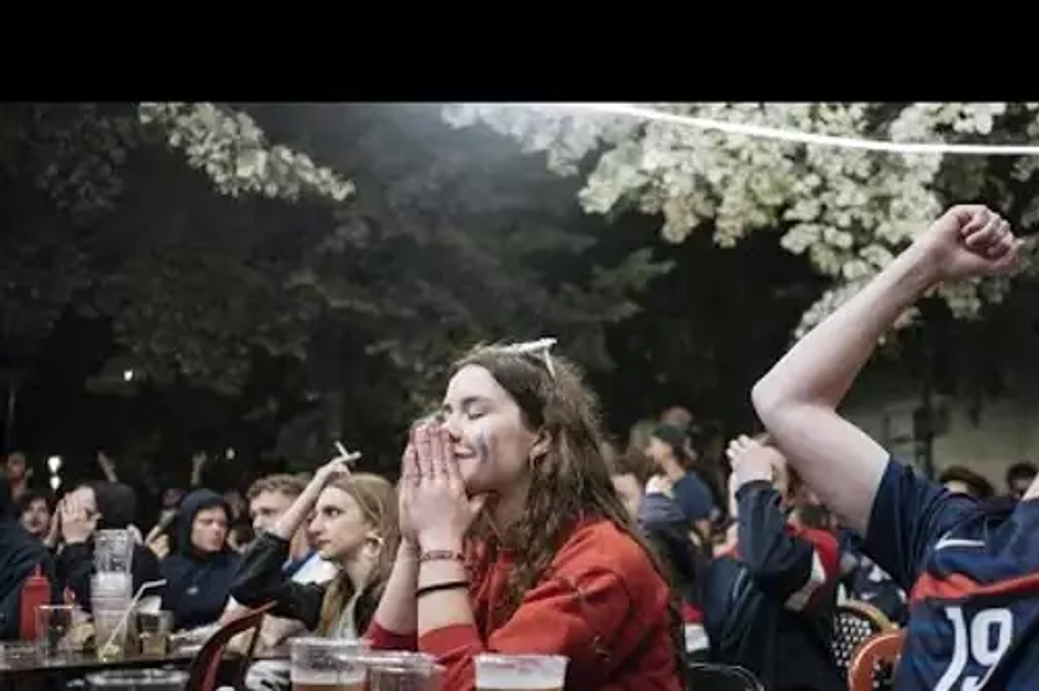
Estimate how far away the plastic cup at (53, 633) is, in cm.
310.5
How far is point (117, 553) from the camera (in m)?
3.413
